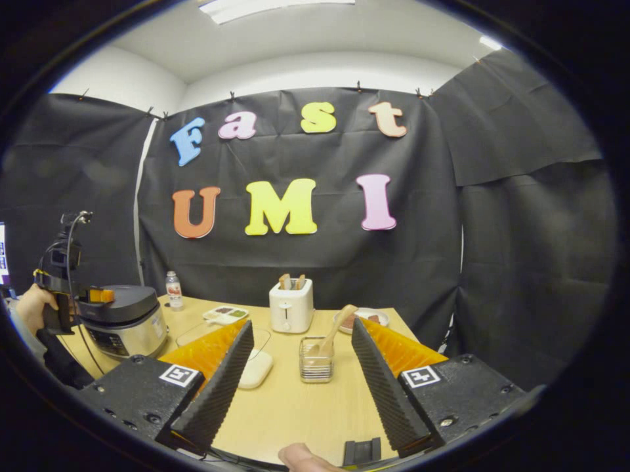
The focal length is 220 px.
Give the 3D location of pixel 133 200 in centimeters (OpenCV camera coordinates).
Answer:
(-107.1, -24.9, 88.3)

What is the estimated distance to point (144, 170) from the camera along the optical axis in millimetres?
966

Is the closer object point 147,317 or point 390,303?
point 147,317

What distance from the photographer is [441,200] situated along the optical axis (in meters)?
0.935

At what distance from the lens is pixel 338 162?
3.395ft

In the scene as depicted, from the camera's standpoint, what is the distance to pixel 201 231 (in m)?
0.994

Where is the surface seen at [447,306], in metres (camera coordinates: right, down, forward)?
(0.723, 0.421, 0.907)

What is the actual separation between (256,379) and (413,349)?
406 mm

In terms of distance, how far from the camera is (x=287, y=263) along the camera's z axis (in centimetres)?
98.5

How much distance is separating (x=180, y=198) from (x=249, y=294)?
0.725 m

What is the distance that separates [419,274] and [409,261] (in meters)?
0.092

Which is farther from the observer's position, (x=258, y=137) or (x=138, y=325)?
(x=258, y=137)

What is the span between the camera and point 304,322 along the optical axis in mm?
639

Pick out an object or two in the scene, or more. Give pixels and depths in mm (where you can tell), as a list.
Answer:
- wire chopstick holder [317, 360]
- plate [382, 317]: 700 mm
- rice cooker [126, 322]
- bottle [172, 289]: 692 mm
- white toaster [291, 305]: 623 mm
- wooden spoon [338, 324]: 435 mm

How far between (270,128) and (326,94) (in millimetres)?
473

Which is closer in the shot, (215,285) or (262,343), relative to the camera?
(262,343)

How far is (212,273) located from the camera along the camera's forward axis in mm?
976

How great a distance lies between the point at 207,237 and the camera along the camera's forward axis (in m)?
0.993
